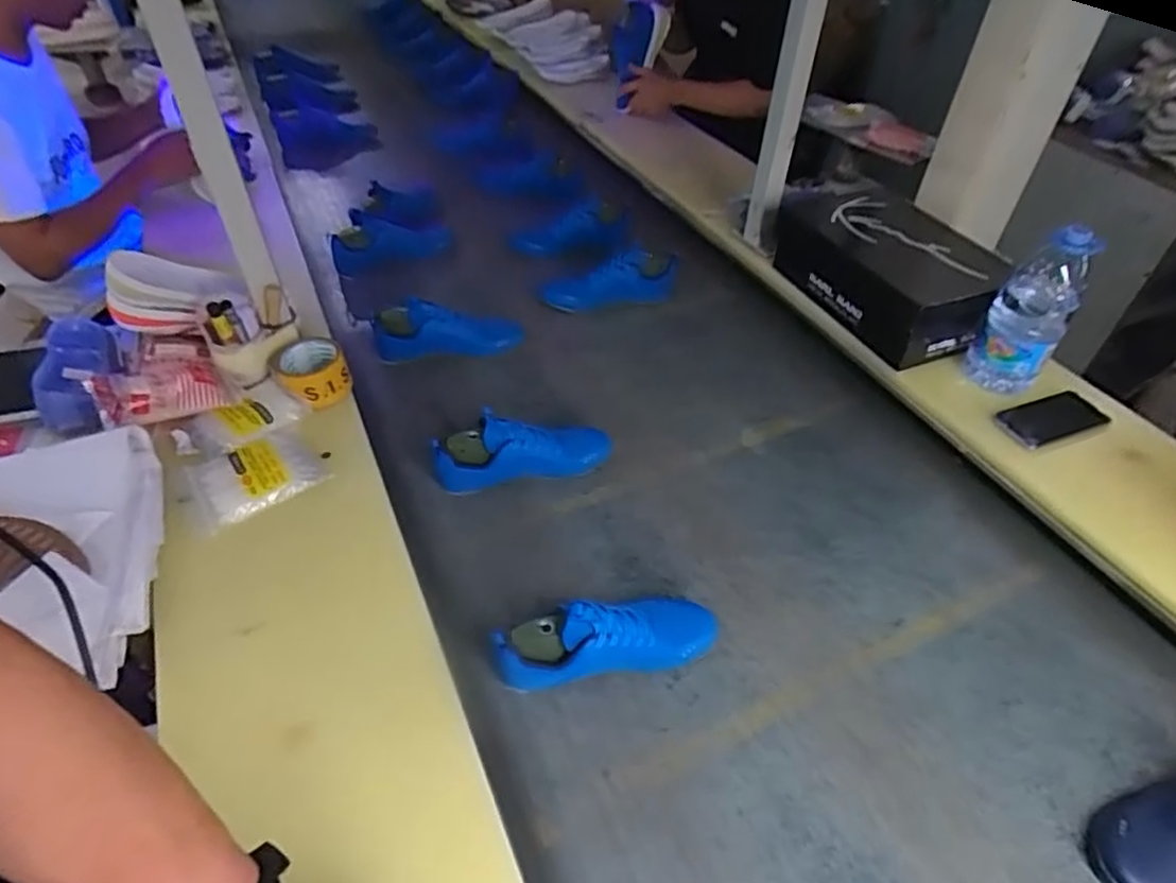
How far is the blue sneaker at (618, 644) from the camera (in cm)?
74.0
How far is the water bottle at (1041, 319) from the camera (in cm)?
99.5
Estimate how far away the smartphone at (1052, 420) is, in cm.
100.8
